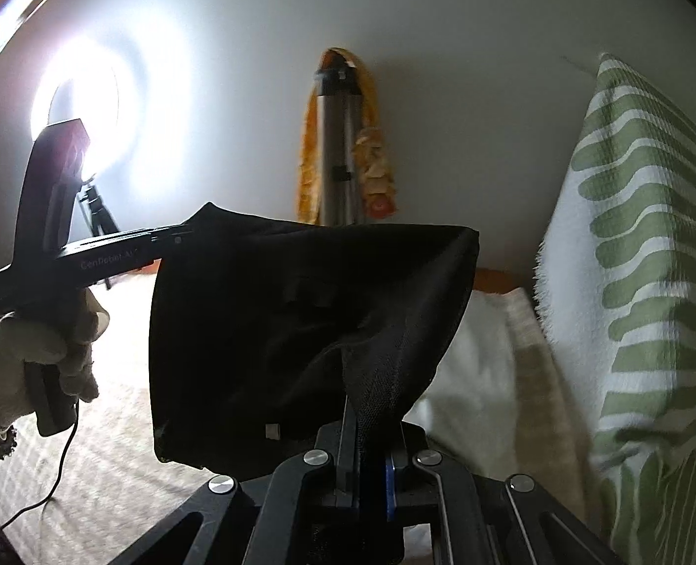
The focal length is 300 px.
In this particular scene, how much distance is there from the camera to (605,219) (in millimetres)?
265

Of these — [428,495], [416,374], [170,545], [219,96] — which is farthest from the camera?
[219,96]

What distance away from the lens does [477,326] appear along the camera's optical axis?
27.9cm

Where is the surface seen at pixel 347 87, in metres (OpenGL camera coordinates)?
(-0.004, 0.231, -0.303)

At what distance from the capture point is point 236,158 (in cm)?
43.0

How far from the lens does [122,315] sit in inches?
15.35

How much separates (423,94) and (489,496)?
0.414 metres

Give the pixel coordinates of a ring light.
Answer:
(103, 128)

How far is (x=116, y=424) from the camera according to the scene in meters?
0.236

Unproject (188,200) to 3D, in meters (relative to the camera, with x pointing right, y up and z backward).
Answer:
(-0.288, 0.155, -0.485)

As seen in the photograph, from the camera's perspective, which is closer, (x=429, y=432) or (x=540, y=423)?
(x=429, y=432)

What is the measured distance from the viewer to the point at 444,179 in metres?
0.396

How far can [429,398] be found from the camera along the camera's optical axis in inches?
8.17

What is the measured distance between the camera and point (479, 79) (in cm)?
30.4

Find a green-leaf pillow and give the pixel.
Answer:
(659, 321)

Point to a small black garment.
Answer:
(293, 331)

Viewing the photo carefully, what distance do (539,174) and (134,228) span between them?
755 millimetres

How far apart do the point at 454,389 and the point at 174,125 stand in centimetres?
54.8

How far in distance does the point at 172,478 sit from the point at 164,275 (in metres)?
0.183
